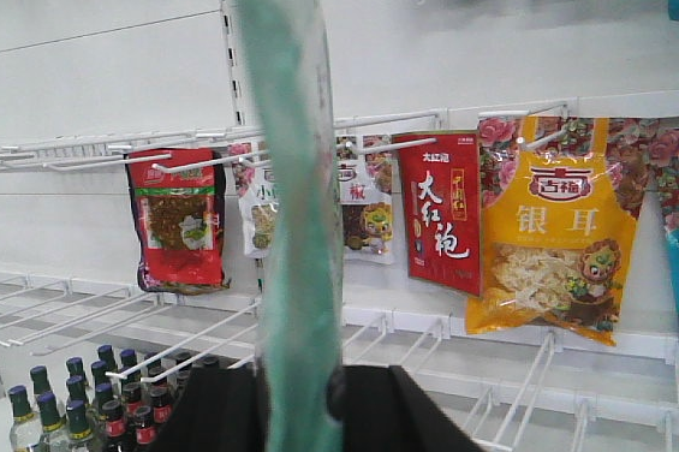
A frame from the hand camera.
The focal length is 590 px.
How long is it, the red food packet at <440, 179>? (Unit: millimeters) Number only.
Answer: 204
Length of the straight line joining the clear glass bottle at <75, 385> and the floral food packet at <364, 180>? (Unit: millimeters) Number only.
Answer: 684
